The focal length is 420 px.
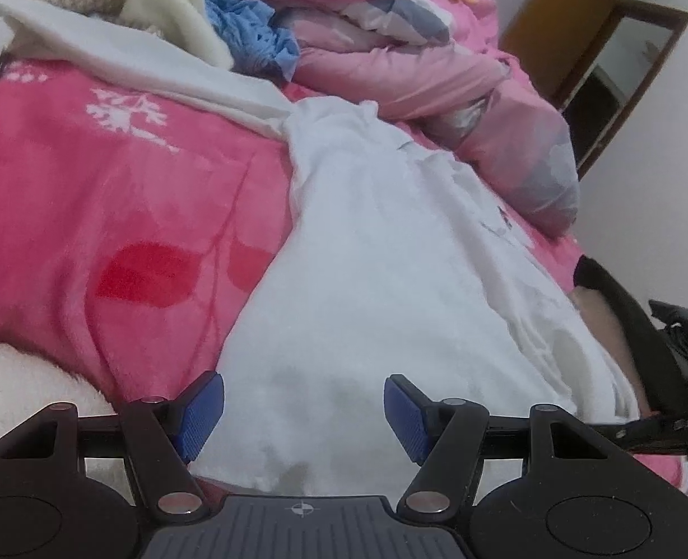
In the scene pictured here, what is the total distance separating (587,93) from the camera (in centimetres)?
240.6

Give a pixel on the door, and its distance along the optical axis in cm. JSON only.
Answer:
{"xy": [560, 27], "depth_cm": 203.7}

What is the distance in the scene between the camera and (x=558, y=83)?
7.678 feet

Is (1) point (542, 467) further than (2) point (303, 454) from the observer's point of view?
No

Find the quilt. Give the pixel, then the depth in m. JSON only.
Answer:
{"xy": [414, 65], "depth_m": 0.699}

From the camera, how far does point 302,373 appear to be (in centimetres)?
19.2

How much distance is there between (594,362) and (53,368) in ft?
1.288

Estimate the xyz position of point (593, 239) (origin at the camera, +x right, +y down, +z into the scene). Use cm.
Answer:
(123.4, -19.6, 179.6)

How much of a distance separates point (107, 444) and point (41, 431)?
0.052 ft

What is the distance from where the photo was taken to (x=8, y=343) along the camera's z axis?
0.134 metres

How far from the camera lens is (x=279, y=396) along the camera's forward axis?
0.180 meters

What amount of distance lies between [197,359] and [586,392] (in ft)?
0.983

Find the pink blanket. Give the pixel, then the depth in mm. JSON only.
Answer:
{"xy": [22, 206], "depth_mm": 153}

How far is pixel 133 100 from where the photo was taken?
296mm

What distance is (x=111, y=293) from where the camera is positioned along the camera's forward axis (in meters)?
0.162

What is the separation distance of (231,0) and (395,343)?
0.567 m

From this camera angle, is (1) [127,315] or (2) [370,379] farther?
(2) [370,379]

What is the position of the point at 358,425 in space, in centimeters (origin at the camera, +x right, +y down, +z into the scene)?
(0.8, 6.9, 19.1)

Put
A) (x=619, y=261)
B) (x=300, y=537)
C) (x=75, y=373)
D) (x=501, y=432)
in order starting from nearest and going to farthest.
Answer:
(x=300, y=537) < (x=501, y=432) < (x=75, y=373) < (x=619, y=261)

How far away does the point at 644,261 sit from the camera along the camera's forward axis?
1.485m
